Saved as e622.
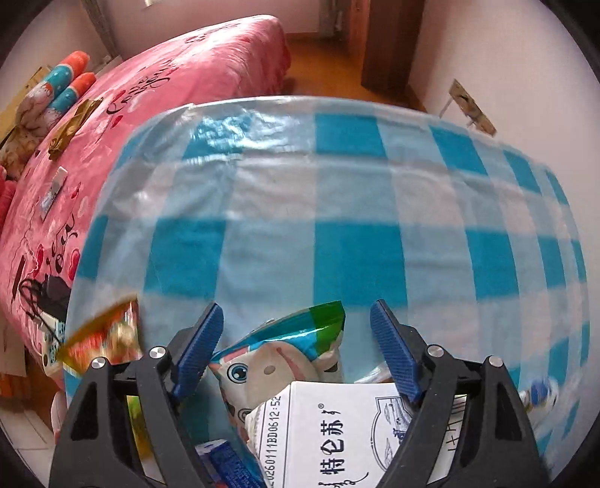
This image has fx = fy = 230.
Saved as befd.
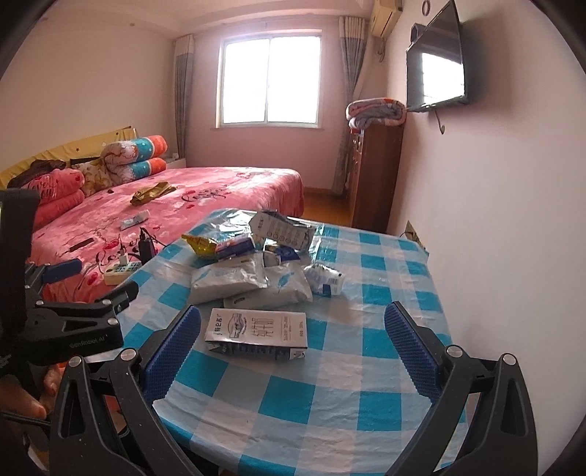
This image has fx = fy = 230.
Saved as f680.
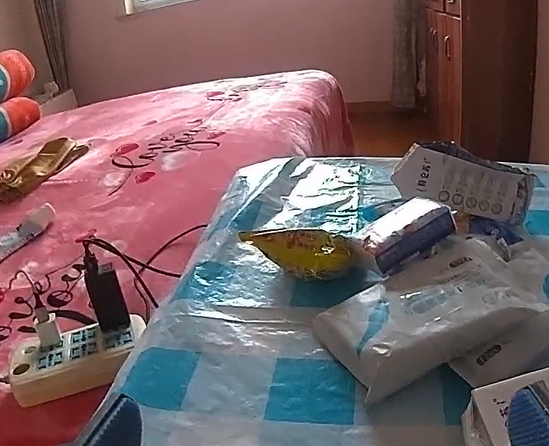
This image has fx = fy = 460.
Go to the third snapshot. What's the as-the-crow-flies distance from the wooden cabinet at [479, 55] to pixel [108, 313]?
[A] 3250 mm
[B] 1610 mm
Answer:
B
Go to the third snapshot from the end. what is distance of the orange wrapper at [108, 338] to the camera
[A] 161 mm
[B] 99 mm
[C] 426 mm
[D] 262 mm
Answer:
B
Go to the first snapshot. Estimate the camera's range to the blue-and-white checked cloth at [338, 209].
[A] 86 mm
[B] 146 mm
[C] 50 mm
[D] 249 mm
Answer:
B
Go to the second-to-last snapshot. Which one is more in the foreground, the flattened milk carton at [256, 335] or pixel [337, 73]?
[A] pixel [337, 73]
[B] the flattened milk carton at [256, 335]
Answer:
B
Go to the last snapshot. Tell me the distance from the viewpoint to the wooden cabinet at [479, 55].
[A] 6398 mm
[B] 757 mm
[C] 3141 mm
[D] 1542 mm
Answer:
D
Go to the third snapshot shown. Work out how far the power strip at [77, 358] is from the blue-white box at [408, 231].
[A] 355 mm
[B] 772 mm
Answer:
A
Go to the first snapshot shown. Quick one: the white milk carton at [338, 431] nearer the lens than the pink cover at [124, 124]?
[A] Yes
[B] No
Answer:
A
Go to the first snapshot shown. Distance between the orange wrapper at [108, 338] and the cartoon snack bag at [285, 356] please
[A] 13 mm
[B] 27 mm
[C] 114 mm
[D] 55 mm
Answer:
C
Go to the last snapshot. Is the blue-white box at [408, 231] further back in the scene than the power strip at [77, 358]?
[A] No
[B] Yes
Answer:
A
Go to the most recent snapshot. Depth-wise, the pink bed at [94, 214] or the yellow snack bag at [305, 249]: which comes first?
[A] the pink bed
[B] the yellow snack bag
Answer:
B
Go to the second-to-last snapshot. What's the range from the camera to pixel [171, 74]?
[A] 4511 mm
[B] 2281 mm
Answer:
B
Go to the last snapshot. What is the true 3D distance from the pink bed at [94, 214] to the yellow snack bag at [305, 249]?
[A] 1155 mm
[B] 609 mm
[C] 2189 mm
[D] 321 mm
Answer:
B
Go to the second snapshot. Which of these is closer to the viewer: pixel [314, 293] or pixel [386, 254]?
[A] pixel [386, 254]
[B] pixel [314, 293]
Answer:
B
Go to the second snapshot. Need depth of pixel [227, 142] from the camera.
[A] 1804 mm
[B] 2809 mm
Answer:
B
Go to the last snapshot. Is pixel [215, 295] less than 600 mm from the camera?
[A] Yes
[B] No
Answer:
A
